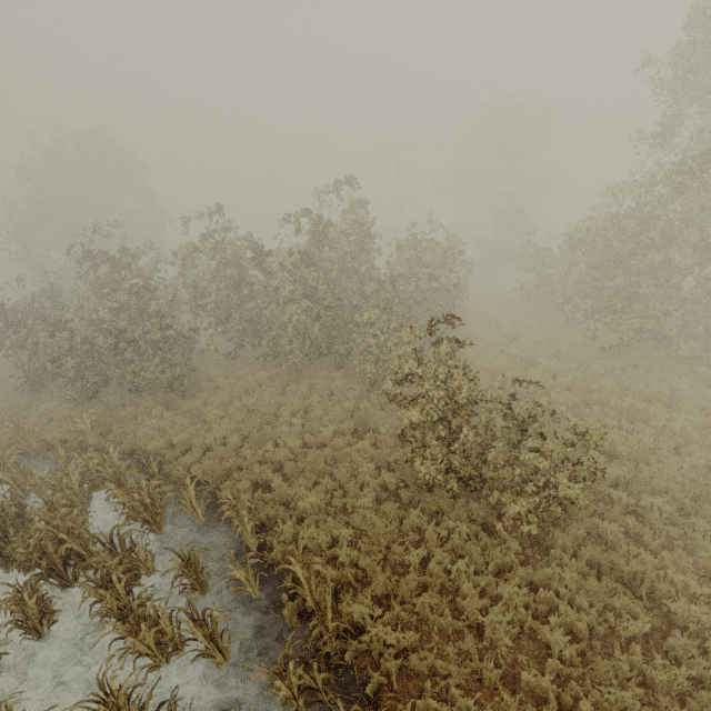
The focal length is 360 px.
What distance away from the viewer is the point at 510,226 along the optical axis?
994 inches

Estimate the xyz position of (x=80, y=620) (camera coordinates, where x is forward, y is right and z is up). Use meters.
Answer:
(7.35, -5.69, -5.48)

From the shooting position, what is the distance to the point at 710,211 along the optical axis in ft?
33.4

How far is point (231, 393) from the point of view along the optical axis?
1457cm

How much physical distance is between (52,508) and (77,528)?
187 cm

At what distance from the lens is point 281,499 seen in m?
9.23

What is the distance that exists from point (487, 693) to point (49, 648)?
817 cm

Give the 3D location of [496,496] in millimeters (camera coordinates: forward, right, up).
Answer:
(7332, 2898, -2898)

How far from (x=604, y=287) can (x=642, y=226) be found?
2.38 meters

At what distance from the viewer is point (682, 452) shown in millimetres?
8945

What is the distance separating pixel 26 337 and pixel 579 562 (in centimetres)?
2129

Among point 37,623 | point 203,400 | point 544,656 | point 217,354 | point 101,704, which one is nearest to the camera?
point 101,704

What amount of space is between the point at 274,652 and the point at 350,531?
8.02ft

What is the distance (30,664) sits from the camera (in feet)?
22.2

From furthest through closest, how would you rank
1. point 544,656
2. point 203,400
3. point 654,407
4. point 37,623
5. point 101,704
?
point 203,400 → point 654,407 → point 37,623 → point 544,656 → point 101,704

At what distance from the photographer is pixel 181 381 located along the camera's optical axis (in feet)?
48.7

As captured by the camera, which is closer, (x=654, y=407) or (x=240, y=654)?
(x=240, y=654)

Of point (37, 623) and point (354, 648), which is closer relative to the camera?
point (354, 648)

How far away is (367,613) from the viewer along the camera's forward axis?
612cm

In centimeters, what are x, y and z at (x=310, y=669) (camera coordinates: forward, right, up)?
(491, -62, -434)

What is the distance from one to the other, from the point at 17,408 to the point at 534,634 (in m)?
20.5

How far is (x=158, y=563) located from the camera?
8.22m
